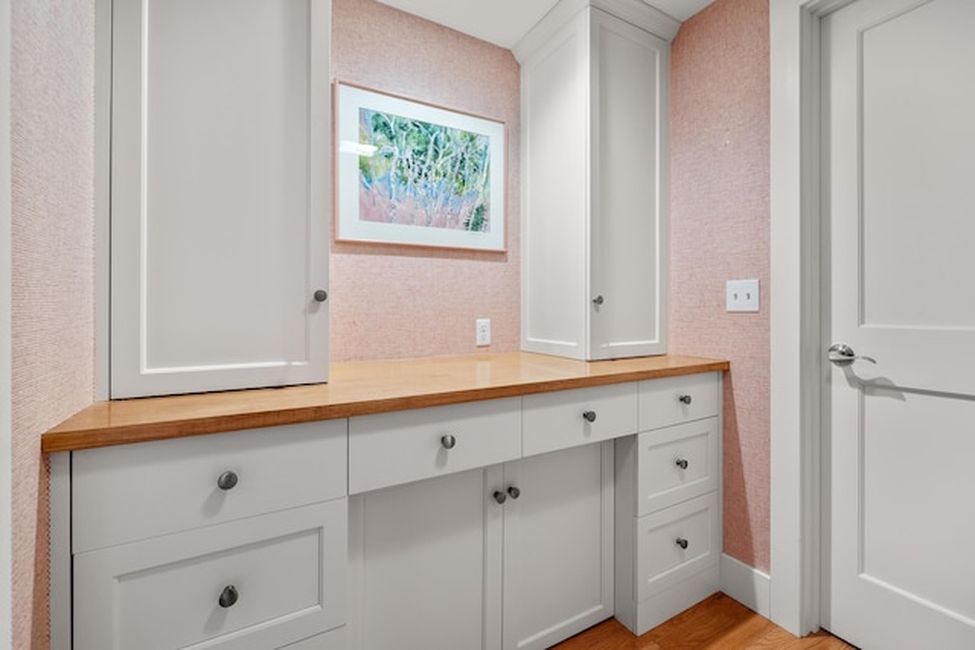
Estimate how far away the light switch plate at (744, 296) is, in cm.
166.7
